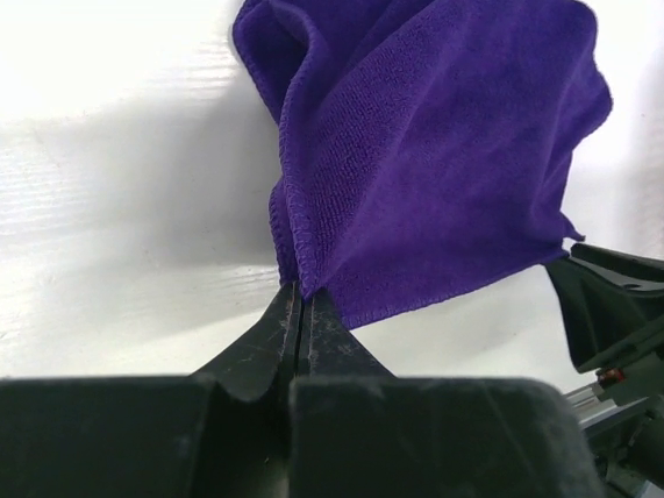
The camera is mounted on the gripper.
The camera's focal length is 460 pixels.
Estimate depth: the purple towel located at x=437, y=133. [centimetres] Roughly is fine. Just the number. (Use 'missing' if it's out of view.)

24

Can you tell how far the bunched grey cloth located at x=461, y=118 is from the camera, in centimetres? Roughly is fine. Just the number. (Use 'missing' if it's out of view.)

missing

